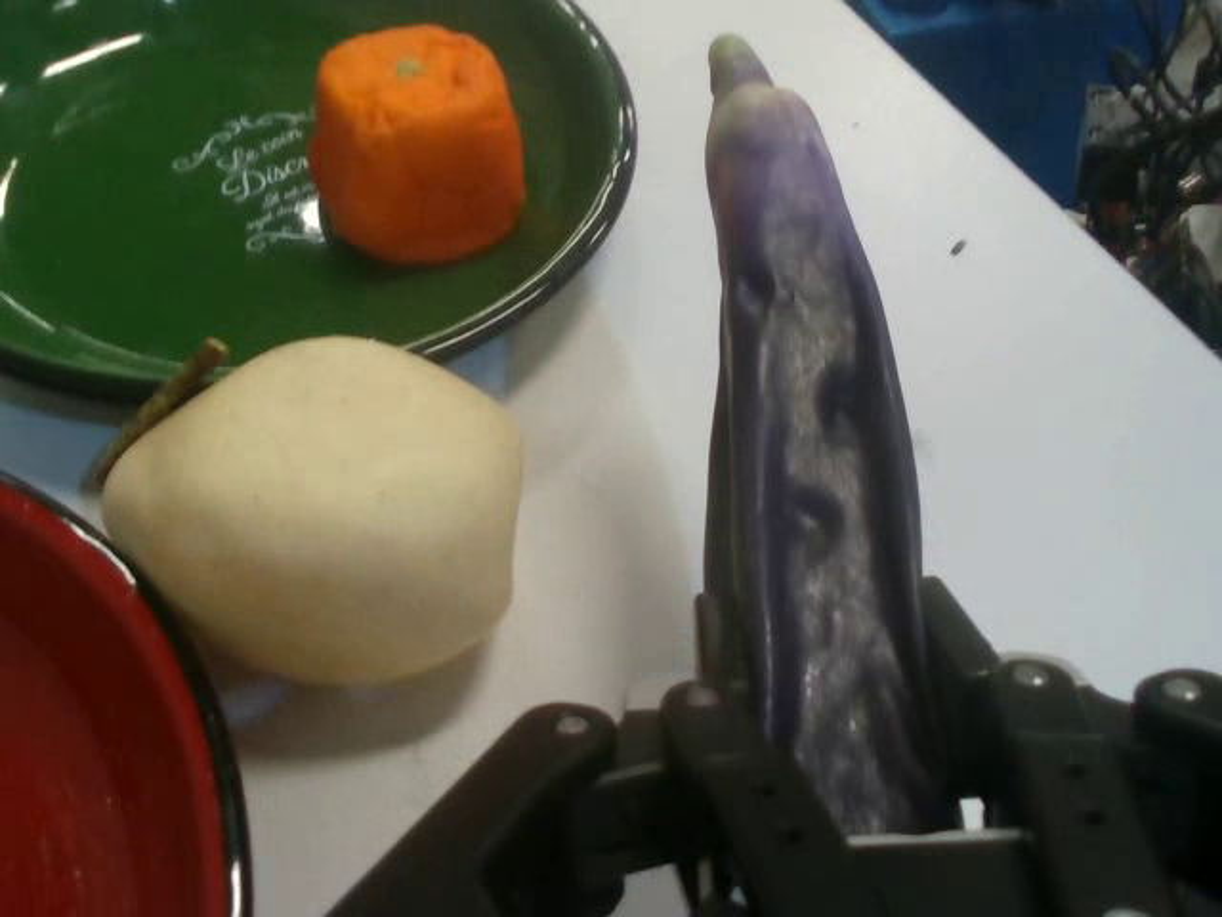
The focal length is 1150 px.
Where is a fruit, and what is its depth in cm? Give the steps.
Position in the image: (316, 505)
Opposite edges: (102, 511), (518, 511)
Span in the image = 518 − 102 = 416 px
Physical span ≈ 8.8 cm
Depth = focal length × physical span / span in the image = 1150 × 8.8 / 416 = 24.3 cm
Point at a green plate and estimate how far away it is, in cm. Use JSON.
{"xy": [571, 213], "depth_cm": 34.1}
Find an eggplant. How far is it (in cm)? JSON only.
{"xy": [812, 480], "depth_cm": 17.5}
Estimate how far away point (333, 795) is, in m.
0.255
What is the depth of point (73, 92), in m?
0.379
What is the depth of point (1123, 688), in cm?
28.6
